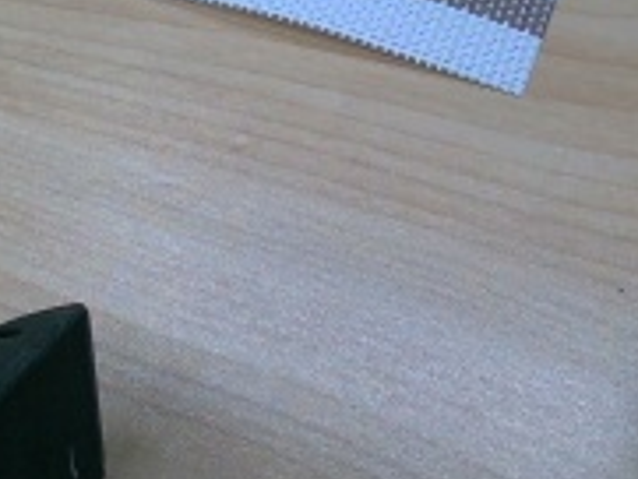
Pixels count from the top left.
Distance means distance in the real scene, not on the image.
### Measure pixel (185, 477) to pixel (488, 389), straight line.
approximately 43 millimeters

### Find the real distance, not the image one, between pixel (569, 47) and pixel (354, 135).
approximately 44 millimeters

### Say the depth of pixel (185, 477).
approximately 101 millimeters

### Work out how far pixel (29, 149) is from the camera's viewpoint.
approximately 131 millimeters

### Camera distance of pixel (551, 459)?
approximately 100 millimeters

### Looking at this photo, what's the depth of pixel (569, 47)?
approximately 140 millimeters

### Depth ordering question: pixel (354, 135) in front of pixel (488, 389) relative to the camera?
no

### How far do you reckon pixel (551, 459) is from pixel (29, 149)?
approximately 96 millimeters

